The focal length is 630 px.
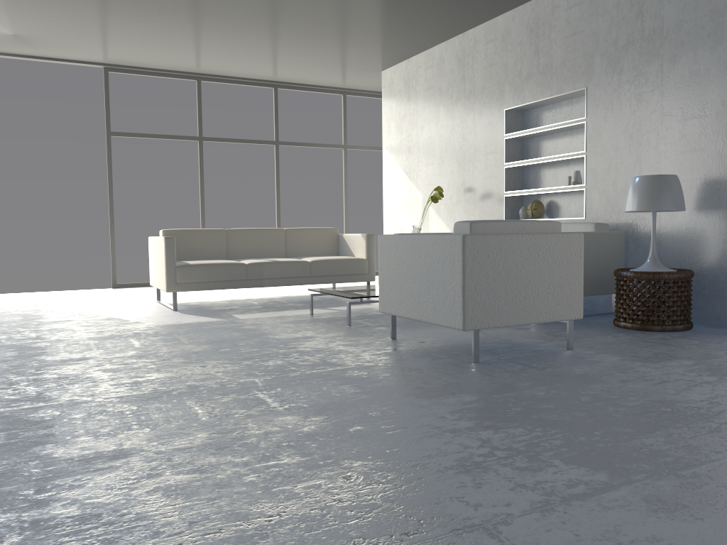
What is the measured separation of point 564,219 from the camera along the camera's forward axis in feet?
16.3

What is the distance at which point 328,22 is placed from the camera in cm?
568

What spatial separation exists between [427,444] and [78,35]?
5758mm

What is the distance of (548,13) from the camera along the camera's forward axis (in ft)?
16.5

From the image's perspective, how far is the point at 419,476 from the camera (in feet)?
5.16

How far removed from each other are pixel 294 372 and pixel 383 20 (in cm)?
399

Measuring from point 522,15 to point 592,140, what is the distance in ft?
4.51

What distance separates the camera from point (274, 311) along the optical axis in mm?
4876

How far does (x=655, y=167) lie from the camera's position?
13.9 feet

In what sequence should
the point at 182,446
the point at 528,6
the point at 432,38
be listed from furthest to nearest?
1. the point at 432,38
2. the point at 528,6
3. the point at 182,446

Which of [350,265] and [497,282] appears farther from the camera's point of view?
[350,265]

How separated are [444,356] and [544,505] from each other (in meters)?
1.67

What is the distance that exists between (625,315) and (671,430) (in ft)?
6.75

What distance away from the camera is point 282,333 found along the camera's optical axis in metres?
3.81

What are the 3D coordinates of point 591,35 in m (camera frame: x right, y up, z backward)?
(1.69, 1.75, -4.66)

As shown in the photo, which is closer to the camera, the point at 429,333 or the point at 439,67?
the point at 429,333

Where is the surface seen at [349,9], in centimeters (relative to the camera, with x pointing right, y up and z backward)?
(-12, 224, -536)

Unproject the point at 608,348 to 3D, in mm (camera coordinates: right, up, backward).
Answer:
(1246, -389, -3208)

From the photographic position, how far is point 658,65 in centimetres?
418

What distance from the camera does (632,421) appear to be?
6.57 ft

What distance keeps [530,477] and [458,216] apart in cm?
480

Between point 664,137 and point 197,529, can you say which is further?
point 664,137

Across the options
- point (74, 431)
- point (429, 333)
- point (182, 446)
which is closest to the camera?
point (182, 446)
